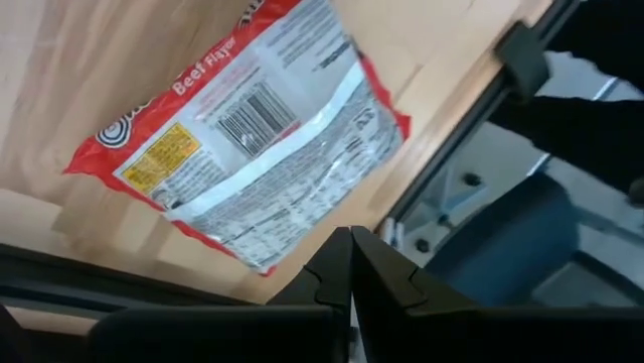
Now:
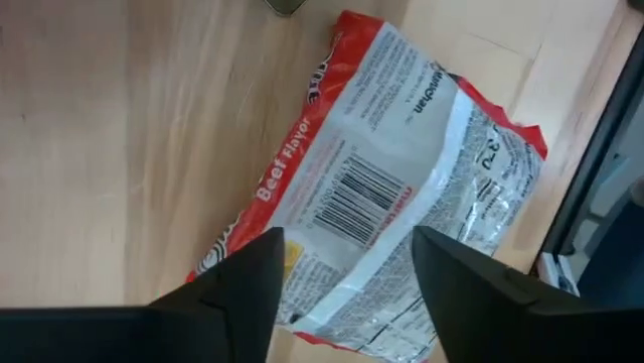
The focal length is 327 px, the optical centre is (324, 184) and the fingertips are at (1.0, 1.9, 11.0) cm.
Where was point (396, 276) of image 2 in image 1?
[269, 187]
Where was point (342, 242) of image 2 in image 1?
[234, 149]
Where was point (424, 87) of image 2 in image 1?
[332, 49]
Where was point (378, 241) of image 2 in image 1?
[262, 156]
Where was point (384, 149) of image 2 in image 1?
[289, 85]
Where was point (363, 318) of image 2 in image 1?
[235, 216]
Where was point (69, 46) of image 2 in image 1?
out of view
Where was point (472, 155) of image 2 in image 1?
[351, 114]
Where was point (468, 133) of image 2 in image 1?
[353, 96]
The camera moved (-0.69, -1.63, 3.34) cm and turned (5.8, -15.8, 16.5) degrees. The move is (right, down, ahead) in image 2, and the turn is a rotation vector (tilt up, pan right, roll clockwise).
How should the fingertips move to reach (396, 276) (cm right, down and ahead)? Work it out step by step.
Match in image 1: (269, 187)
Lens distortion: small
Without the rotation = (269, 187) rotated by (-5.8, 15.8, -16.5) degrees = (367, 222)
Shift in y = 222 - 276 = -54 px
Pixels from centre = 222 - 184 = 38 px
Depth = (focal length * move down - pixels from centre * move ahead) / shift = (327 * (-1.63) - 38 * 3.34) / (-54) = (-533.01 - 126.92) / (-54) = -659.93 / (-54) = 12.2 cm
Right of the camera = (x - centre x) * depth / focal length = (396 - 324) * 12.2 / 327 = 2.7 cm
Down from the camera = (y - centre y) * depth / focal length = (276 - 184) * 12.2 / 327 = 3.4 cm
From the fingertips = (right, down, depth) - fingertips = (2.7, 3.4, 12.2) - (1.0, 1.9, 11.0) = (1.7, 1.5, 1.2) cm
Would the fingertips close on that exact spot? no
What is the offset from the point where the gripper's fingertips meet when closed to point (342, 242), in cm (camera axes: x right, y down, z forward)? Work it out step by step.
Match in image 1: (234, 149)
Lens distortion: small
Without the rotation = (234, 149) rotated by (-5.8, 15.8, -16.5) degrees = (324, 196)
Shift in y = 196 - 242 = -46 px
Pixels from centre = 196 - 184 = 12 px
Depth = (focal length * move down - pixels from centre * move ahead) / shift = (327 * (-1.63) - 12 * 3.34) / (-46) = (-533.01 - 40.08) / (-46) = -573.09 / (-46) = 12.5 cm
Right of the camera = (x - centre x) * depth / focal length = (342 - 324) * 12.5 / 327 = 0.7 cm
Down from the camera = (y - centre y) * depth / focal length = (242 - 184) * 12.5 / 327 = 2.2 cm
From the fingertips = (right, down, depth) - fingertips = (0.7, 2.2, 12.5) - (1.0, 1.9, 11.0) = (-0.3, 0.3, 1.5) cm
Would the fingertips close on that exact spot? maybe
